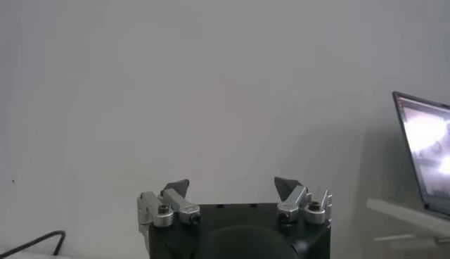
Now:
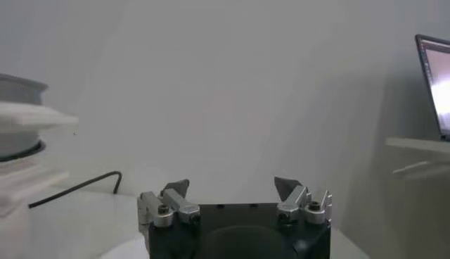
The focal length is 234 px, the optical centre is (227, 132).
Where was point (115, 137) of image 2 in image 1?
[62, 188]
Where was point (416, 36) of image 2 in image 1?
[393, 93]
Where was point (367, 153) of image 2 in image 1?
[346, 211]
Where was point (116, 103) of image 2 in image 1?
[67, 149]
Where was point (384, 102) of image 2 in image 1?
[363, 157]
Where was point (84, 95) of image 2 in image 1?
[28, 138]
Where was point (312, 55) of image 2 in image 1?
[289, 106]
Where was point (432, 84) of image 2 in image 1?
[410, 144]
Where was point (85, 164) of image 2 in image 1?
[20, 219]
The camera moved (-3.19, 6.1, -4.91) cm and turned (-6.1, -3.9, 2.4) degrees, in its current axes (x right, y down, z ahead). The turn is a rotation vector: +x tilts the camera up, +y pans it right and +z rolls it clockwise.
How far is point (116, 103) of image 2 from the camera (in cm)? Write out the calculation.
In image 1: (67, 149)
Lens distortion: small
Without the rotation = (67, 149) rotated by (6.1, 3.9, -2.4) degrees = (90, 130)
Parallax in y = 130 - 103 = 27 px
Pixels from centre = 130 - 132 = -2 px
Depth = (focal length · move down - pixels from centre · move ahead) / parallax = (234 · 6.1 - (-2) · (-4.91)) / 27 = (1427.4 - 9.82) / 27 = 1417.58 / 27 = 52.5 cm
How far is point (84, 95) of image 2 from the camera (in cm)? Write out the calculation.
In image 1: (28, 138)
Lens distortion: small
Without the rotation = (28, 138) rotated by (6.1, 3.9, -2.4) degrees = (54, 121)
Parallax in x = 54 - 84 = -30 px
Pixels from centre = 54 - 227 = -173 px
Depth = (focal length · move right - pixels from centre · move ahead) / parallax = (234 · (-3.19) - (-173) · (-4.91)) / (-30) = (-746.46 - 849.43) / (-30) = -1595.89 / (-30) = 53.2 cm
